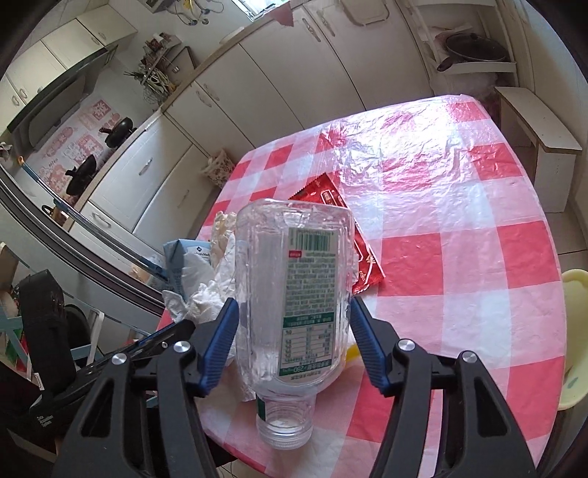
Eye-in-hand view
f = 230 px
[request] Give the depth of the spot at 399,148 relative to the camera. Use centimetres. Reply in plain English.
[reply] The spot at 399,148 is at a depth of 24.6 centimetres.
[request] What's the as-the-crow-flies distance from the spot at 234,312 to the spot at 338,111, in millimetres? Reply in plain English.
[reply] The straight-line distance between the spot at 234,312 and the spot at 338,111 is 1183 millimetres.
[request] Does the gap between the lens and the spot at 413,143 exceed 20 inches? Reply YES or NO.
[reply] NO
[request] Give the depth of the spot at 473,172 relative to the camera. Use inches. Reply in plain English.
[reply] The camera is separated from the spot at 473,172 by 6.6 inches.
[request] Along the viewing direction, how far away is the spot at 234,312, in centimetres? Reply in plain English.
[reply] The distance from the camera to the spot at 234,312 is 10.8 centimetres.
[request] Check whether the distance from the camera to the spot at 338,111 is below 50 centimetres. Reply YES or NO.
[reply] NO
